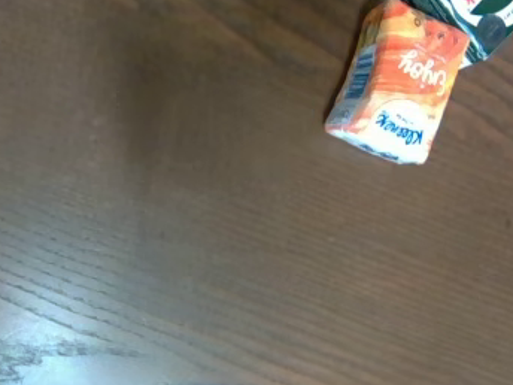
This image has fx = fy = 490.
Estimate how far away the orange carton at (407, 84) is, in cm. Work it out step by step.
True size: about 5.2 cm
Opposite edges: (353, 63), (446, 99)
Size in the image = sqrt((446 - 353)^2 + (99 - 63)^2) = 100 px
Distance from the camera = focal length * true size / size in the image = 490 * 5.2 / 100 = 25.5 cm
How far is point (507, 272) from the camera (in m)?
0.313
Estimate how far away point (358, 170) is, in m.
0.288
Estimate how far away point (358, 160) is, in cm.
28.7
